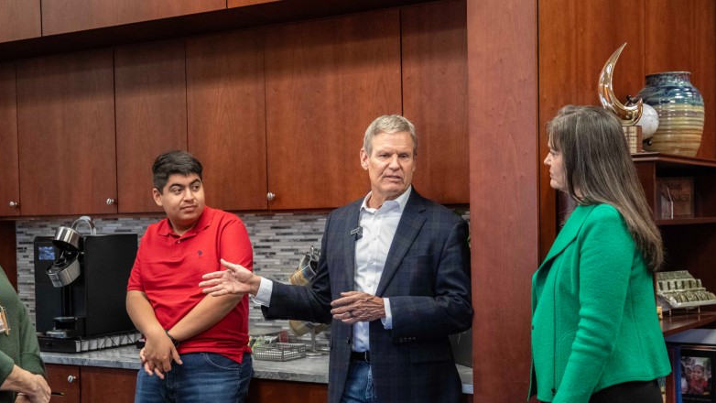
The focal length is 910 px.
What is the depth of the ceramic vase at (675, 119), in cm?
301.6
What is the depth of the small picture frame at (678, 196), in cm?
337.5
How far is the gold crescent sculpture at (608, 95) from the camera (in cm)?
279.1
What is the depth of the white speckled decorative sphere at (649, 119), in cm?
291.4
